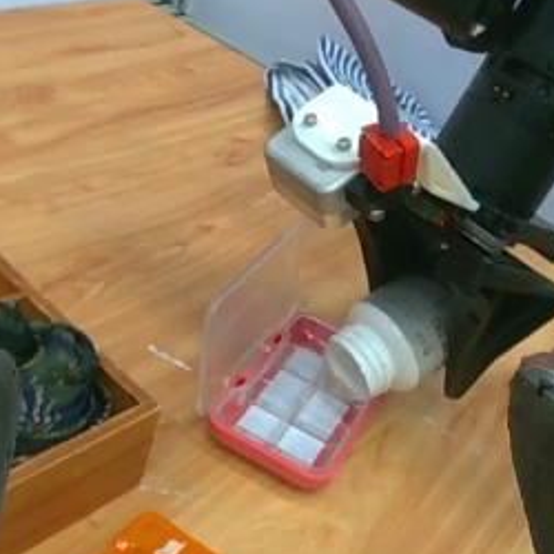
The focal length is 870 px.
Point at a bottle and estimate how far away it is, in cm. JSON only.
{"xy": [391, 342], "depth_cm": 41.4}
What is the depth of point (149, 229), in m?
0.552
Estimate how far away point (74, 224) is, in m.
0.532
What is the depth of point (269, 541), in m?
0.377
